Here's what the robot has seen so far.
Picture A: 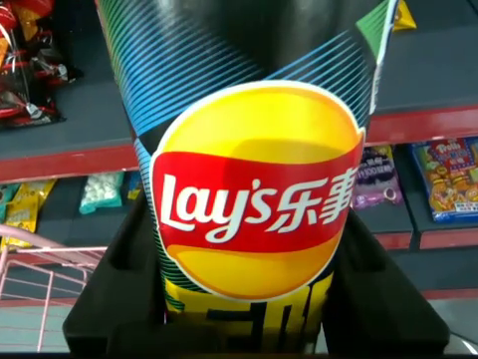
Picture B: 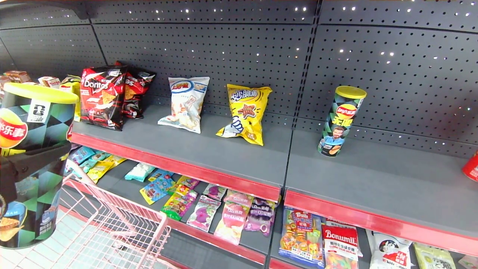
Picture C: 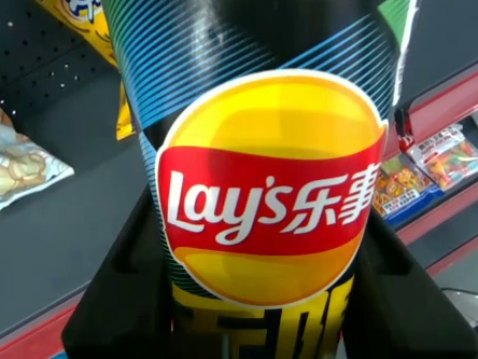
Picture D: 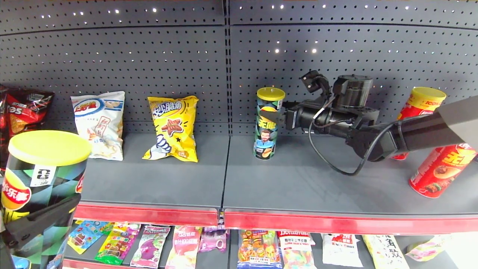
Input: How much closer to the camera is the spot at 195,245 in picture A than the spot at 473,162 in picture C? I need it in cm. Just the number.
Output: 65.7
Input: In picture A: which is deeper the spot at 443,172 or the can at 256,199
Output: spot at 443,172
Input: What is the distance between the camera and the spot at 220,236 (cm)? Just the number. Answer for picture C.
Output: 5.8
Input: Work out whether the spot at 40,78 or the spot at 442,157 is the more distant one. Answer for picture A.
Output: spot at 442,157
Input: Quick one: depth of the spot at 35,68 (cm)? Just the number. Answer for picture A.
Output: 50.0
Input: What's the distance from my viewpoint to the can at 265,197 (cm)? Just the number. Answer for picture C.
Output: 5.4
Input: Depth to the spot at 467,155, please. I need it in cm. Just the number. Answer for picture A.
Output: 78.0
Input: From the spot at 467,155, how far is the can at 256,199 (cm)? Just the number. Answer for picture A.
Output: 89.0
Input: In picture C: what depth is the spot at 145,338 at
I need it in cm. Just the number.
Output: 6.0
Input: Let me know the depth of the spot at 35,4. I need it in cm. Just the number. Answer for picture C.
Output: 38.6
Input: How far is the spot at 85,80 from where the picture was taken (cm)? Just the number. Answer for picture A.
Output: 53.6
